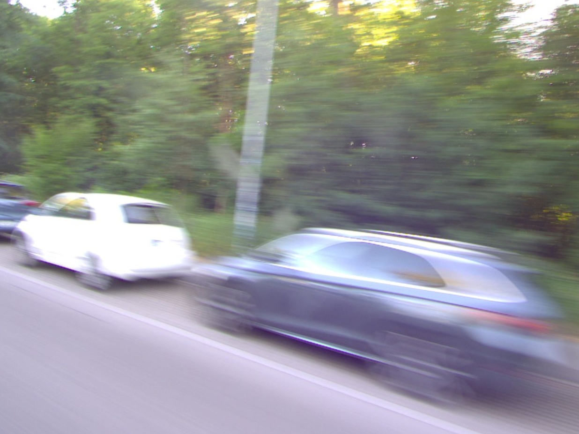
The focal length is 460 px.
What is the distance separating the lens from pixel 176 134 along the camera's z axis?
47.1 feet

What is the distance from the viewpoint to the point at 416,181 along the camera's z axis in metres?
10.6

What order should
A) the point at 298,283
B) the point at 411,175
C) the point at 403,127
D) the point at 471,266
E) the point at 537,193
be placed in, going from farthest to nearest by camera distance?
the point at 537,193
the point at 411,175
the point at 403,127
the point at 298,283
the point at 471,266

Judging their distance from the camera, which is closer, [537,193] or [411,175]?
[411,175]

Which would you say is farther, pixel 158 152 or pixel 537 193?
pixel 158 152

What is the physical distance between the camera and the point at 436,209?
9.21 metres

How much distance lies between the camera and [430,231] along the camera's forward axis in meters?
10.0

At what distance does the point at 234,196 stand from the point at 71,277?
425 inches

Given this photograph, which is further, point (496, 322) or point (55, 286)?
point (55, 286)

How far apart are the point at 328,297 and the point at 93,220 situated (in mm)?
4938

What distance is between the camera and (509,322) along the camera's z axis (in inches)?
151

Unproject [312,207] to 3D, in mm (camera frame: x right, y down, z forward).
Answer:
(530, -198, 10348)

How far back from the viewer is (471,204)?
354 inches

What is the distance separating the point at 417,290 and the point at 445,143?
539cm

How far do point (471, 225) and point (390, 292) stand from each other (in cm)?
579

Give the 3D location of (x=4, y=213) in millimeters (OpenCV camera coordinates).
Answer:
(-6561, -73, 11550)

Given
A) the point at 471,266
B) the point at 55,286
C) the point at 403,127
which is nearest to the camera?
the point at 471,266

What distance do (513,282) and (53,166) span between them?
59.0 ft

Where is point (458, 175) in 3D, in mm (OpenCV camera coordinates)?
(3599, -849, 9510)

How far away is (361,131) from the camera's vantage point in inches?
419

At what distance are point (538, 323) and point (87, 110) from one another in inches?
1131

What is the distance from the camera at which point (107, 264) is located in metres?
7.54

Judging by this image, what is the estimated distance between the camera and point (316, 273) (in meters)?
5.10
